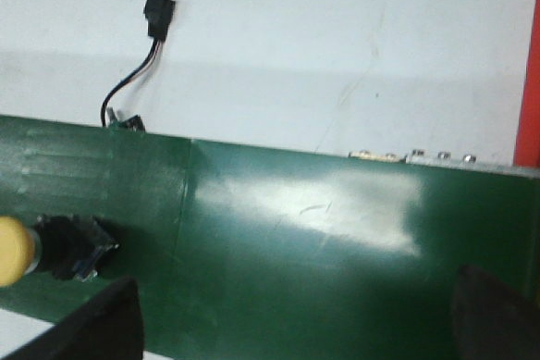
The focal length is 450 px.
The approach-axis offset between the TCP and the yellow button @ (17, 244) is 129 mm.
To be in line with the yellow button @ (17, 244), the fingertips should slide 158 mm left.
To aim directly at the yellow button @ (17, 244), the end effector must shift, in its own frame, down.
